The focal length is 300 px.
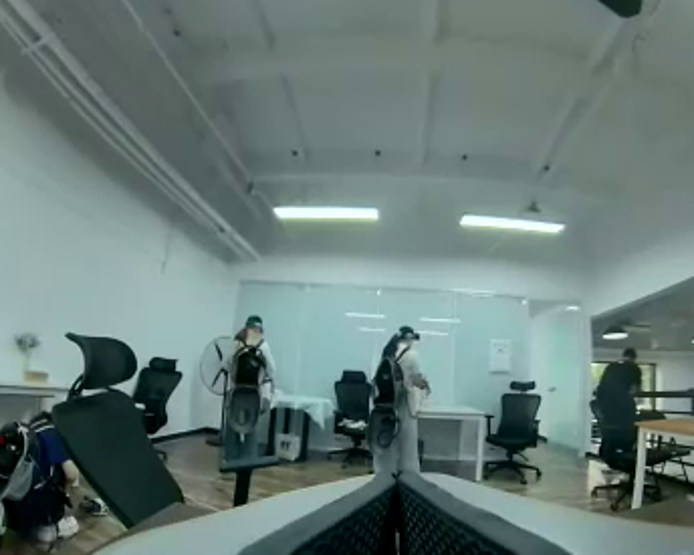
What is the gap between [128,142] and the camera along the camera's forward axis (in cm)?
226.5

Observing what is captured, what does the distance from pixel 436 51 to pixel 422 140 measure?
3.508 ft

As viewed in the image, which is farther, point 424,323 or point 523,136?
point 424,323

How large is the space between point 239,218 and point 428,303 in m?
3.006

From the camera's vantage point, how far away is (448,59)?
227.6 centimetres

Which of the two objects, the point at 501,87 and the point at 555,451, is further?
the point at 555,451

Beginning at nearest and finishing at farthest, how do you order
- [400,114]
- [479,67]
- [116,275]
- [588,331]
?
[479,67], [116,275], [400,114], [588,331]

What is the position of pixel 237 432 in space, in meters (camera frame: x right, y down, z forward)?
(-1.110, 1.480, 2.691)

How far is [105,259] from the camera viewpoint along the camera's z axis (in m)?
2.582

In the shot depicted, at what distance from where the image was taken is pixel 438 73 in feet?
8.313

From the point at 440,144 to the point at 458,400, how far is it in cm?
317.2

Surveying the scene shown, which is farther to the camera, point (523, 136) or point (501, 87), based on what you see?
point (523, 136)

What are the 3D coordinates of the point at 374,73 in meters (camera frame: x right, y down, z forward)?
(0.211, -1.913, 2.647)

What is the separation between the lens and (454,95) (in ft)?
8.931

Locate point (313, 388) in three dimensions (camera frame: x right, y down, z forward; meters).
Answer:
(-0.460, 1.452, 3.855)

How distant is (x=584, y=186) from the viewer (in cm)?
322.5

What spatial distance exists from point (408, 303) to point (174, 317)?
2997mm

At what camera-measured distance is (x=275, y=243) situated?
4.737m

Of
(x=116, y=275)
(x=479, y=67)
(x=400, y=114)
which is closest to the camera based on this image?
(x=479, y=67)

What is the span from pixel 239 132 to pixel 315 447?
3921 millimetres

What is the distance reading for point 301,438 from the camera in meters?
3.181

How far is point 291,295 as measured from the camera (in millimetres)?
4394

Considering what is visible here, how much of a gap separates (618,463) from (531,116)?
11.426 ft
